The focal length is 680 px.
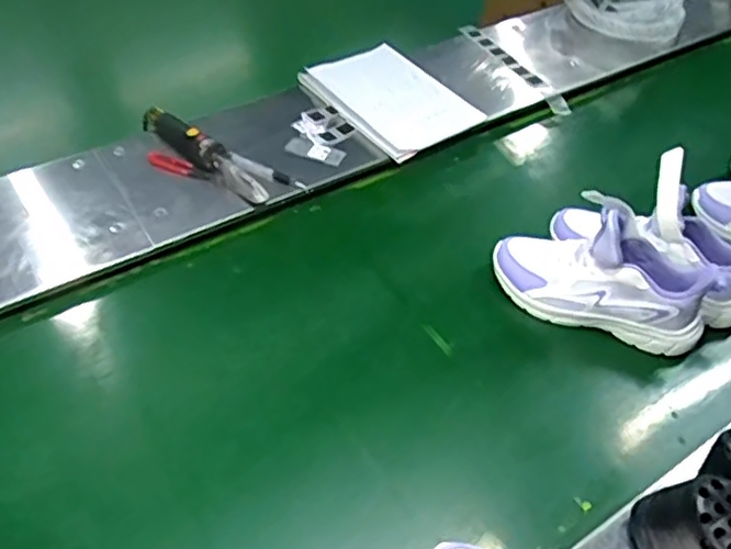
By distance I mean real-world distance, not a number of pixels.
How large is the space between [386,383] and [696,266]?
15.54 inches

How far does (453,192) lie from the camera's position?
1041 mm

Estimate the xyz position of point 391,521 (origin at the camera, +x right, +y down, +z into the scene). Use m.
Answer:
(0.025, 0.241, 0.666)

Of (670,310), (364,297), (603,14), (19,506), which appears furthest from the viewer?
(603,14)

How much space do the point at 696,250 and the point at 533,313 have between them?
0.202 metres

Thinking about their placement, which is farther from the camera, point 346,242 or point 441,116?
point 441,116

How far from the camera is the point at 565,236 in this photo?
2.951 ft

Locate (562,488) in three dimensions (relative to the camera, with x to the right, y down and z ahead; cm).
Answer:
(20.4, 22.1, 70.4)

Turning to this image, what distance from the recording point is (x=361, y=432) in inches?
28.73

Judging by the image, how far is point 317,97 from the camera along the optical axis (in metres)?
1.111

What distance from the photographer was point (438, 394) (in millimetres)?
768

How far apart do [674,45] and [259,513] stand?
1.178m

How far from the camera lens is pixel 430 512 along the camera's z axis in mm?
674

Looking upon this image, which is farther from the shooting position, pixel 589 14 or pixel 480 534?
pixel 589 14

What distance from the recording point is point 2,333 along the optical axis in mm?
794

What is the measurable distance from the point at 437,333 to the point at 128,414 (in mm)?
364

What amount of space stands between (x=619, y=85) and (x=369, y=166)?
576 millimetres

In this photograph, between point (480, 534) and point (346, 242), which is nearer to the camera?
point (480, 534)

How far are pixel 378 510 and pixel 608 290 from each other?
37.0 cm

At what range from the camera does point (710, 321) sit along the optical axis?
2.755 feet

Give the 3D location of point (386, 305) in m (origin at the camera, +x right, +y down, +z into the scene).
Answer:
(0.027, 0.039, 0.851)

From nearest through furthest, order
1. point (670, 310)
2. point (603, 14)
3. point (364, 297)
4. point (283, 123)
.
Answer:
point (670, 310) → point (364, 297) → point (283, 123) → point (603, 14)

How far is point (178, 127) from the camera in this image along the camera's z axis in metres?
1.001
